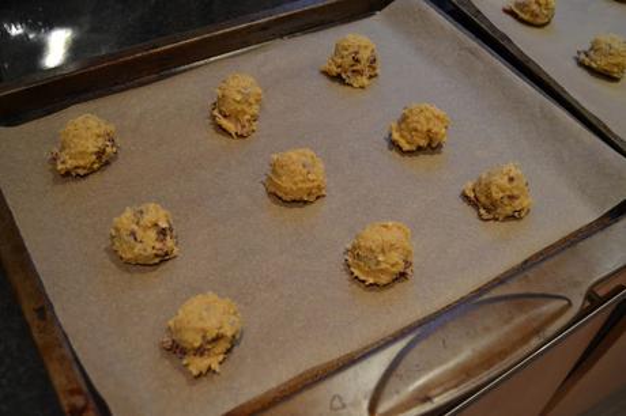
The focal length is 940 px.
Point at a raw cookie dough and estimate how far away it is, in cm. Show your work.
Location: (203, 332)
Edge pixels: (184, 365), (225, 298)
Apparent size = sqrt((225 - 184)^2 + (365 - 298)^2) = 79 px
Physical size ≈ 4.6 cm
Distance from the camera = focal length * physical size / apparent size = 940 * 4.6 / 79 = 54.7 cm
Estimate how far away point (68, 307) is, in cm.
56.9
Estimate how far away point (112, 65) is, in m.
0.68
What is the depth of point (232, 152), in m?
0.68
